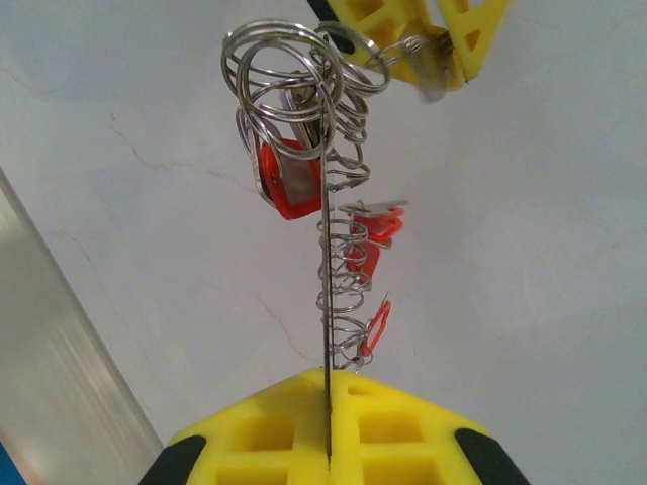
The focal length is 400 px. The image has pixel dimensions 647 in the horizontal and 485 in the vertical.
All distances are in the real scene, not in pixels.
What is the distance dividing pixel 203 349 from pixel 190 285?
77mm

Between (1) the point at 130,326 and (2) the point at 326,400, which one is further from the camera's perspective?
(1) the point at 130,326

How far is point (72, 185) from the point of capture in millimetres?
456

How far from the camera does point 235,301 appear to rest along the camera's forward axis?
1.306ft

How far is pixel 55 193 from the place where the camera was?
47.5 cm

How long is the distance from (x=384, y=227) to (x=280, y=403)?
0.239 metres

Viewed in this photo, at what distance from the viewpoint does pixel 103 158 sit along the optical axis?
41.9cm

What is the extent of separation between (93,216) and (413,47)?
17.30 inches

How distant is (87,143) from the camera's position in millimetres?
424

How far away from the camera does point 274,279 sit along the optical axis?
36.7 centimetres

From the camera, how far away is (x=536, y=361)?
0.937ft

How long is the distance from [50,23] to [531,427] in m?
0.573

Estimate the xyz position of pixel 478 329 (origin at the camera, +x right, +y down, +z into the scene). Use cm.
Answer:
(11.6, 6.6, 29.8)

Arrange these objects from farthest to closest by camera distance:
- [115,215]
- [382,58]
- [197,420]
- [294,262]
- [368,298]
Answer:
[197,420]
[115,215]
[294,262]
[368,298]
[382,58]

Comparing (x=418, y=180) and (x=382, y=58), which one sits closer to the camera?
(x=382, y=58)

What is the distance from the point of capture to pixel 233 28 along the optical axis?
31.1 centimetres

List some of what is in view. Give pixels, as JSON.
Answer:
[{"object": "keyring", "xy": [356, 255]}, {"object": "keys", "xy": [288, 182]}]

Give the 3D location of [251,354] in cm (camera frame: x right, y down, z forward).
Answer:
(-7.5, 11.6, 41.0)
